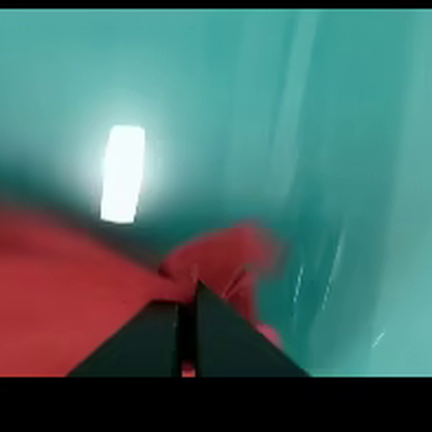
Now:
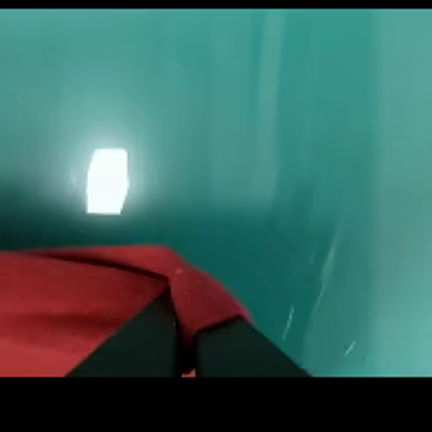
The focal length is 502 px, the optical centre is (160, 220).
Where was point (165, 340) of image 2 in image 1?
on the gripper
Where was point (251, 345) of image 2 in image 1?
on the gripper
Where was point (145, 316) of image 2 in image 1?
on the gripper
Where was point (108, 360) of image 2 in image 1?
on the gripper
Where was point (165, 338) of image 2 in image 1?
on the gripper
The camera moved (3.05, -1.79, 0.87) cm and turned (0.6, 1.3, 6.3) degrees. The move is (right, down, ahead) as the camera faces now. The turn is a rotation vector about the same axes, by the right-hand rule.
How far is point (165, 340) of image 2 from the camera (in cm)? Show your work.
In image 1: it moves with the camera, so can't triangulate
Estimated depth: about 12.5 cm
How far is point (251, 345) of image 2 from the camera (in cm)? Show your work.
In image 1: it moves with the camera, so can't triangulate
Estimated depth: about 12.0 cm
